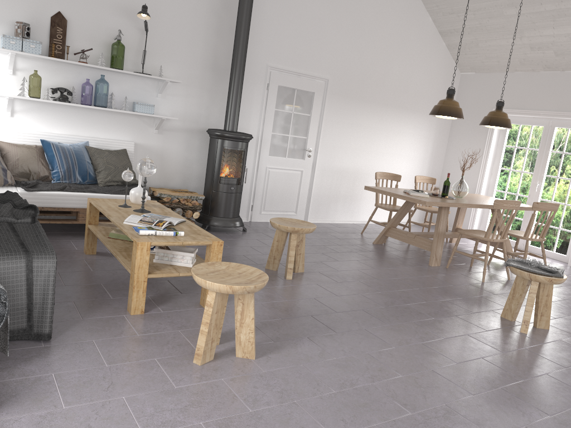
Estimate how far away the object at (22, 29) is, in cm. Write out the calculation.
Endpoints: (22, 21), (22, 38)
True size ≈ 15.6 cm
Size in pixels = 38 - 21 = 17 px
Focal length ≈ 490 px
Distance = focal length · true size / size in pixels = 490 · 15.6 / 17 = 449.6 cm
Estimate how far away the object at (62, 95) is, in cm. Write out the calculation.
Endpoints: (48, 92), (72, 95)
True size ≈ 24.8 cm
Size in pixels = √((72 - 48)² + (95 - 92)²) = 24 px
Distance = focal length · true size / size in pixels = 490 · 24.8 / 24 = 506.3 cm
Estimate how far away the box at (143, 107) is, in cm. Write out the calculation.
Endpoints: (133, 106), (154, 109)
True size ≈ 23.8 cm
Size in pixels = √((154 - 133)² + (109 - 106)²) = 21 px
Distance = focal length · true size / size in pixels = 490 · 23.8 / 21 = 555.3 cm
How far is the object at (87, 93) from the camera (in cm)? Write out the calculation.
Endpoints: (87, 78), (86, 105)
True size ≈ 28.1 cm
Size in pixels = √((87 - 86)² + (105 - 78)²) = 27 px
Distance = focal length · true size / size in pixels = 490 · 28.1 / 27 = 510.0 cm
